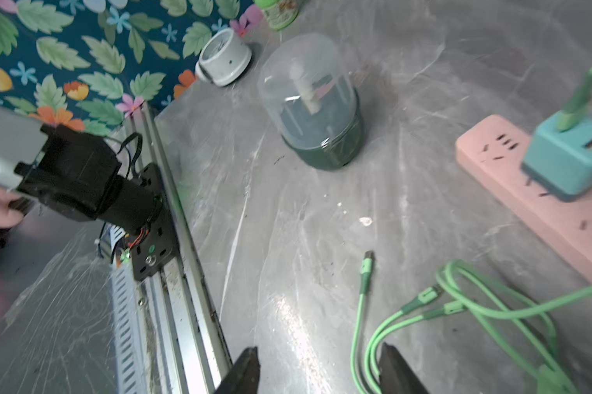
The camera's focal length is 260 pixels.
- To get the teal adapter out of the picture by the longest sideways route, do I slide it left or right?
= left
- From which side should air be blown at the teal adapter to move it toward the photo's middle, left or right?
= right
